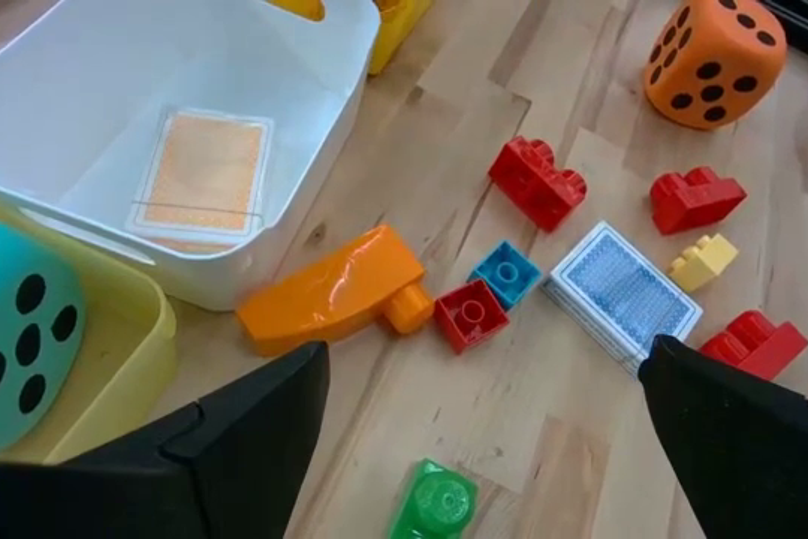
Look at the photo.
Input: What is the real-world size of the red two-stud block seen at (546,189) at its longest?
Output: 2.4 inches
Input: As seen in the photo, which lies farther from the camera: the red two-stud block seen at (546,189) or the teal die seen at (21,292)?
Output: the red two-stud block
Input: What's the minimum gripper opening that fits around the red two-stud block seen at (546,189)?
Output: 1.5 inches
Input: I'm wondering how far the teal die seen at (21,292) is from the red two-stud block seen at (546,189).
Output: 10.9 inches
